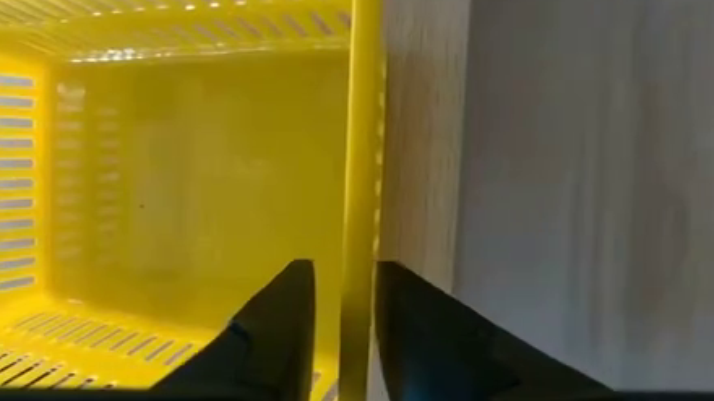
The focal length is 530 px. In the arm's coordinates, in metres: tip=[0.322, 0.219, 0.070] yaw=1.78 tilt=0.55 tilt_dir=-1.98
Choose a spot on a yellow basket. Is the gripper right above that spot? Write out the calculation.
Yellow basket: pixel (116, 90)
Where the gripper would land: (421, 251)
Error right in the image: about -0.105 m
Error up in the image: about 0.054 m
Image right, in the arm's axes = (cos(yaw), sin(yaw)) = (cos(1.78), sin(1.78)) = (-0.208, 0.978)
Image up, in the arm's axes = (-sin(yaw), cos(yaw)) = (-0.978, -0.208)
Move = error right * image right + error up * image up = -0.105 * (-0.208, 0.978) + 0.054 * (-0.978, -0.208) = (-0.031, -0.114) m
New position = tip + move = (0.322, 0.219) + (-0.031, -0.114) = (0.291, 0.105) m
Length of the move = sqrt((-0.031)^2 + (-0.114)^2) = 0.118 m
Lined up (within 0.02 m)? 0.118 >= 0.02, so no
